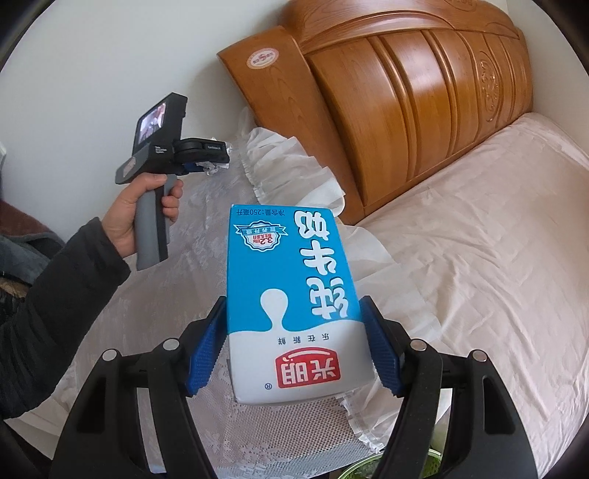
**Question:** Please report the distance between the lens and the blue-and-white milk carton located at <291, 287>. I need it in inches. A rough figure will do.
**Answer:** 4

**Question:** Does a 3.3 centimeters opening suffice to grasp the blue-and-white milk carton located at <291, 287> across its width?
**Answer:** no

